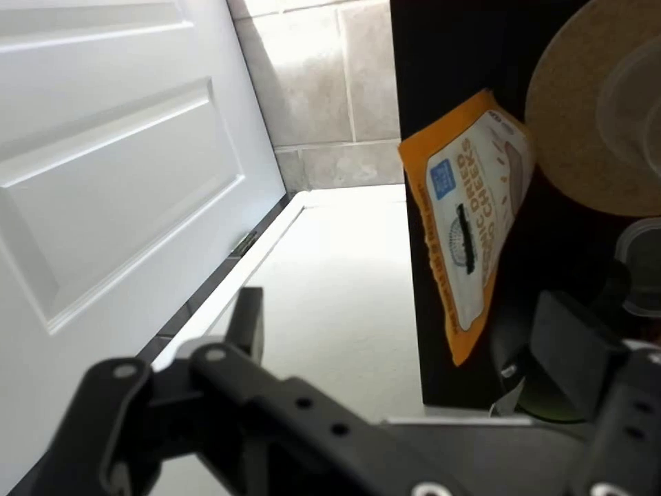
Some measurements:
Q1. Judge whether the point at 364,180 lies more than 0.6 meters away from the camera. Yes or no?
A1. Yes

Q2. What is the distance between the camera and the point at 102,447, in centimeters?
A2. 8.3 centimeters

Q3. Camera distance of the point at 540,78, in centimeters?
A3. 39.5 centimeters

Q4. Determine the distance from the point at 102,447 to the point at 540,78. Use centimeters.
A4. 40.3 centimeters

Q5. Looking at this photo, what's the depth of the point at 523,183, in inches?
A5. 15.4 inches

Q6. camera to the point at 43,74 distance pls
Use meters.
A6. 0.597 meters

